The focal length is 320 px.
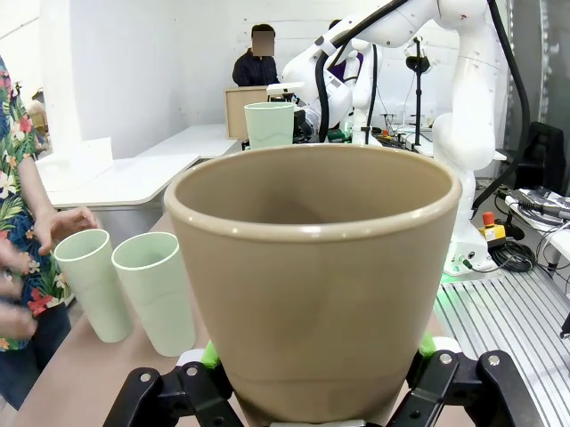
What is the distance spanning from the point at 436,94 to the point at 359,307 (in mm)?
3554

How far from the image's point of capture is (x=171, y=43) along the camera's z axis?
9.020 feet

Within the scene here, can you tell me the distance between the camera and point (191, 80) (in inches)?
126.46

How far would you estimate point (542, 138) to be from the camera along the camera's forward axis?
2.053 m

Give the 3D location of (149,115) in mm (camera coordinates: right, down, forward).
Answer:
(-1115, -847, 2388)

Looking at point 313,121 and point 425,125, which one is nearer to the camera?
point 313,121

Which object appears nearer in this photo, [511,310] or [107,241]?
[107,241]

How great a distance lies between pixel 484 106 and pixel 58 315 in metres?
1.115

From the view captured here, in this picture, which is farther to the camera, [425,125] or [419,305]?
[425,125]

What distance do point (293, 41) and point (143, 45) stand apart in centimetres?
169.7

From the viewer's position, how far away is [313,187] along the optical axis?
4.82 inches

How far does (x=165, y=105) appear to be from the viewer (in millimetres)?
2685

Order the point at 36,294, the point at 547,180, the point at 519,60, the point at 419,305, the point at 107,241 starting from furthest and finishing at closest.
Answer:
the point at 519,60 → the point at 547,180 → the point at 36,294 → the point at 107,241 → the point at 419,305

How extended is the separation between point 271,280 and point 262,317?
0.011 metres

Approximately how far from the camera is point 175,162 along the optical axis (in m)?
1.439

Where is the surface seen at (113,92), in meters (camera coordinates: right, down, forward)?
(-1.151, -0.843, 1.836)

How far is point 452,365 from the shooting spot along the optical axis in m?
0.087

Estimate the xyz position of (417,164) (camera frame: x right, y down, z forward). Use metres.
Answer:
(0.042, -0.017, 0.096)

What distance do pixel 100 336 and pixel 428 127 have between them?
2.778 metres

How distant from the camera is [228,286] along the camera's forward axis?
69mm

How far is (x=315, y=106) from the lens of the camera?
73.2cm

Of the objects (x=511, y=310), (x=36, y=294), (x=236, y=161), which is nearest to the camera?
(x=236, y=161)

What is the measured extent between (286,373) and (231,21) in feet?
12.193
